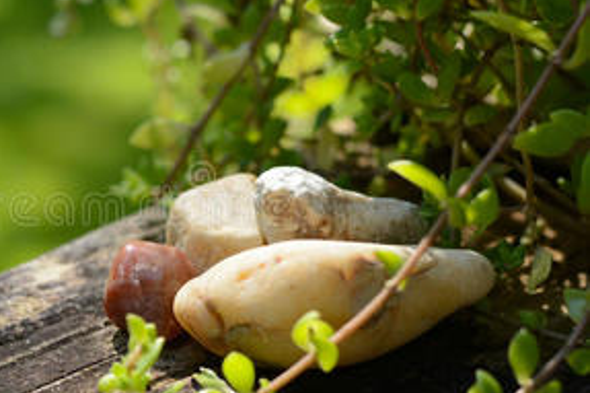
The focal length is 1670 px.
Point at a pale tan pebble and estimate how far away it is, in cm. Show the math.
Position in the image: (329, 291)
Endpoints: (173, 307), (494, 278)
Span in pixels = sqrt((494 - 173)^2 + (307 - 278)^2) = 322 px
Real span ≈ 7.0 cm
Depth = focal length * real span / span in pixels = 1670 * 7.0 / 322 = 36.3 cm
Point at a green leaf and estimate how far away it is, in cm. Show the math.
Position in the image: (514, 27)
Endpoints: (473, 11), (554, 44)
Span in pixels = sqrt((554 - 473)^2 + (44 - 11)^2) = 87 px
Real span ≈ 1.8 cm
Depth = focal length * real span / span in pixels = 1670 * 1.8 / 87 = 34.6 cm
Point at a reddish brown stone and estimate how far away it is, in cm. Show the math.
Position in the image: (146, 284)
Endpoints: (122, 328), (157, 243)
Span in pixels = sqrt((157 - 122)^2 + (328 - 243)^2) = 92 px
Real span ≈ 2.2 cm
Depth = focal length * real span / span in pixels = 1670 * 2.2 / 92 = 39.9 cm
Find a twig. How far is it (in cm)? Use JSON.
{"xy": [229, 83], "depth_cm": 44.0}
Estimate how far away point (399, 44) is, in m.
0.42
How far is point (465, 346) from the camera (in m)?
0.38
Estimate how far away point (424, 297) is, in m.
0.37
